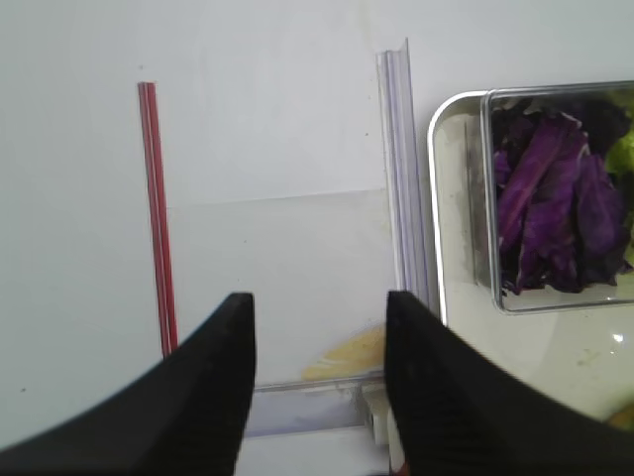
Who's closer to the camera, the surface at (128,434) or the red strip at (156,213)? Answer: the surface at (128,434)
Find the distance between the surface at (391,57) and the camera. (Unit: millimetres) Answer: 333 millimetres
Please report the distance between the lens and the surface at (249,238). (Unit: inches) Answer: 13.1 inches
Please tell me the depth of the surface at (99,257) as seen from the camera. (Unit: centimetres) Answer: 32.9 centimetres
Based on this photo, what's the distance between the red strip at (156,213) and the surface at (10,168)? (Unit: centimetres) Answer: 9.9 centimetres
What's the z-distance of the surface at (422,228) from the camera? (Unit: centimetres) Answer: 33.6 centimetres
